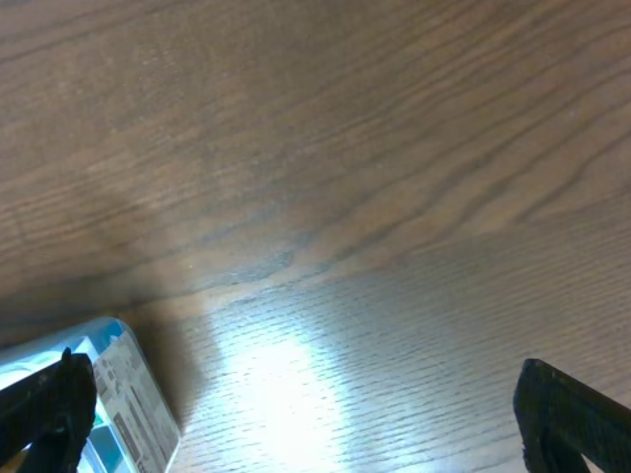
depth of the surface at (x=370, y=166) 264 mm
What's the depth to the surface at (x=258, y=157)? 265 mm
How far does the surface at (x=586, y=292) lie from the point of view of this shot? 275 mm
From the camera, how far is the surface at (x=145, y=407)? 266 mm
Is the surface at (x=398, y=264) more distant from the camera than 120 mm? (Y/N) Y
What is the direct line distance between the surface at (x=398, y=264) and the surface at (x=586, y=292)? 121 mm
What's the depth to the surface at (x=477, y=425)? 297 mm
